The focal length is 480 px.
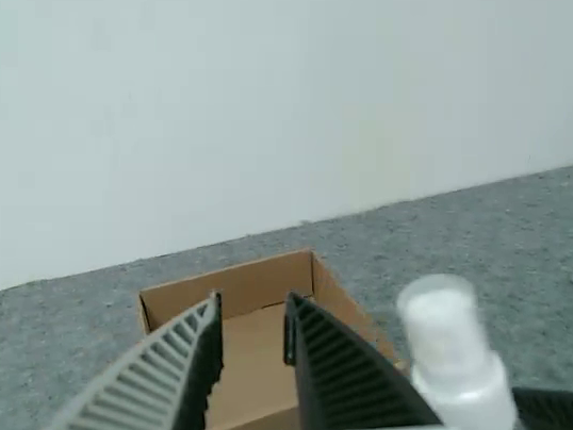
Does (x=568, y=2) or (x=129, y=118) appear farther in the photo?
(x=568, y=2)

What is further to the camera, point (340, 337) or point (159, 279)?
point (159, 279)

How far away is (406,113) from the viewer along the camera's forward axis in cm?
55.9

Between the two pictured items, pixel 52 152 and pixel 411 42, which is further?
pixel 411 42

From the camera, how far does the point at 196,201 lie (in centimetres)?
51.9

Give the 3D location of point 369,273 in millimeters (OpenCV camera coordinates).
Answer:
(83, 59, 485)

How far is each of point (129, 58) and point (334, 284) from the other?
27.3 centimetres

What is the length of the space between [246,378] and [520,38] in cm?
48.6

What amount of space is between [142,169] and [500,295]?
364 mm

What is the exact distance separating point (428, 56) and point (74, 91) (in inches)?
14.48

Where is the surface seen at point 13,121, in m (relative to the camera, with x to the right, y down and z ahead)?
(-0.243, -0.083, 0.424)

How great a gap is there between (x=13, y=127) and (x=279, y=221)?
28.9 centimetres

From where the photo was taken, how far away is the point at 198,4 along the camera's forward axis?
1.427ft

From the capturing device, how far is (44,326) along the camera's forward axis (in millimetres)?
431

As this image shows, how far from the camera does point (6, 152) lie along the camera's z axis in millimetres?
433

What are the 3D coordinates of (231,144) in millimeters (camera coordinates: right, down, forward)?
(-58, -74, 504)

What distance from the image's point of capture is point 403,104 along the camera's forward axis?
55.3cm

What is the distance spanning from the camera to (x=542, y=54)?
586mm

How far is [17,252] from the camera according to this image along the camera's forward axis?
1.556 ft

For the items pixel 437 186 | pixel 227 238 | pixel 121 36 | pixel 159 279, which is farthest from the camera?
pixel 437 186

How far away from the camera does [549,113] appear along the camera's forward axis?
0.63m

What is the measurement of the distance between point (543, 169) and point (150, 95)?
0.53m

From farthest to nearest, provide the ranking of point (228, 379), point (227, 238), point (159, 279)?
1. point (227, 238)
2. point (159, 279)
3. point (228, 379)
